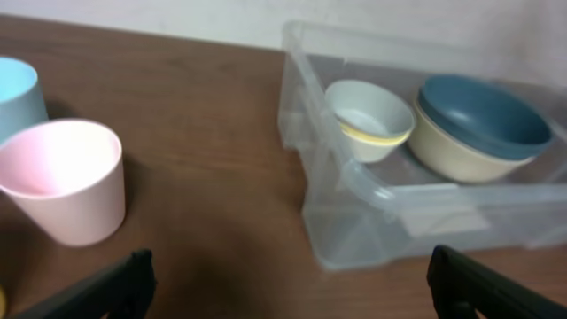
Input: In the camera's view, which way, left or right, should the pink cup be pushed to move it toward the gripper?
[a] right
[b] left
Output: a
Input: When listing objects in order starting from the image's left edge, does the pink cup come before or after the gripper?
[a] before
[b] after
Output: a
